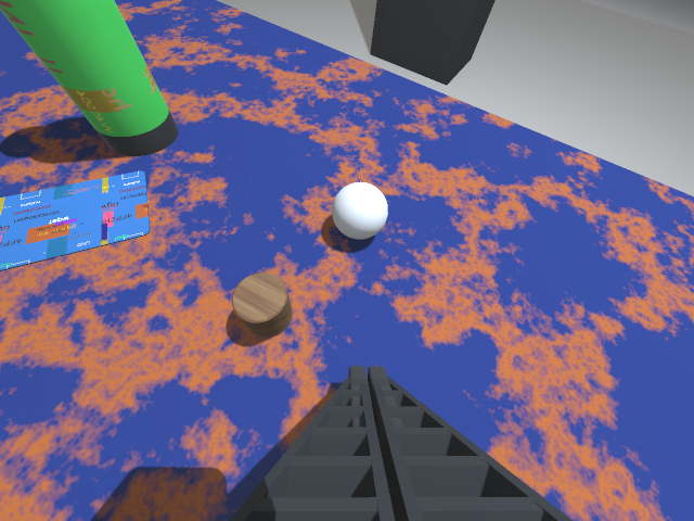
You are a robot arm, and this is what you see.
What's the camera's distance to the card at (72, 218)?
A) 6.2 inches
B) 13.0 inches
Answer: A
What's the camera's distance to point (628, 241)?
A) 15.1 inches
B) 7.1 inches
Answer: B
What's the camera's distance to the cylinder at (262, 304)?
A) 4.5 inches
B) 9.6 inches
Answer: A
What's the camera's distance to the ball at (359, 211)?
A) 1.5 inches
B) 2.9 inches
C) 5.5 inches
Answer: C
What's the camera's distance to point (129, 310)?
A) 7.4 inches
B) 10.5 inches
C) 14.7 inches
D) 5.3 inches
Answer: D
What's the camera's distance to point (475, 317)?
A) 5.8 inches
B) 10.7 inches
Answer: A
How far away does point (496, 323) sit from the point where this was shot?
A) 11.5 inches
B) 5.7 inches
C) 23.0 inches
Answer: B
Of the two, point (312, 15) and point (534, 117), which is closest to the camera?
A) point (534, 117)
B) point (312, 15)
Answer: A
